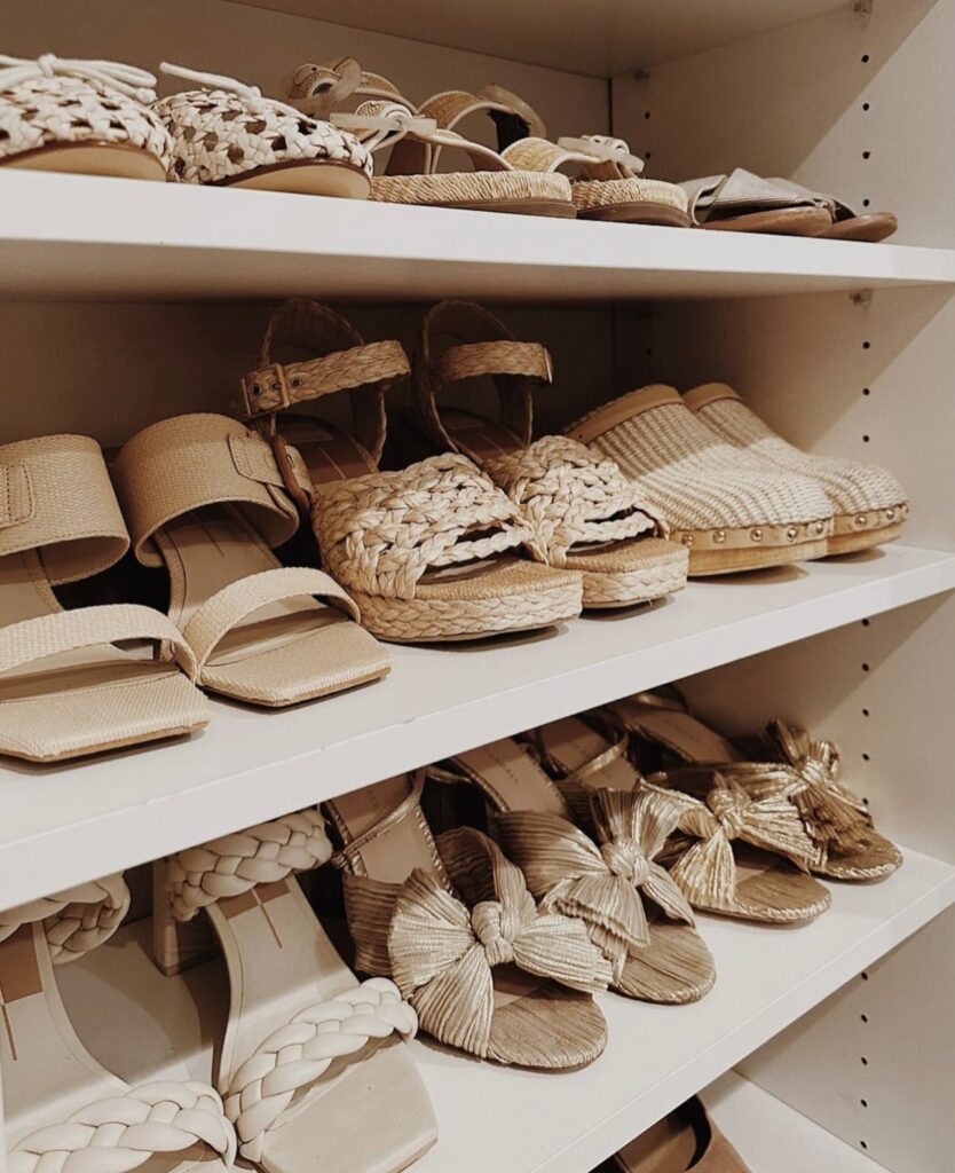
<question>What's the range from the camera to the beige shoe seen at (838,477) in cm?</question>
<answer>101.3cm.</answer>
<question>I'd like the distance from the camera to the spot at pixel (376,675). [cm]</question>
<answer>76.5cm.</answer>
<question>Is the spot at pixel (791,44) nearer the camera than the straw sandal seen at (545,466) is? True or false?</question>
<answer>False.</answer>
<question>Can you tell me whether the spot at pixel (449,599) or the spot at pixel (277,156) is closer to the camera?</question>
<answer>The spot at pixel (277,156).</answer>
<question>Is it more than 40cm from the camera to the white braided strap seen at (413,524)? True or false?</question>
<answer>True.</answer>
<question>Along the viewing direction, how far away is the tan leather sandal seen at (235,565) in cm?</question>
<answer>86.3cm.</answer>
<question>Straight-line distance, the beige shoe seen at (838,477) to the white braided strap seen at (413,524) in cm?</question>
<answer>32.6cm.</answer>
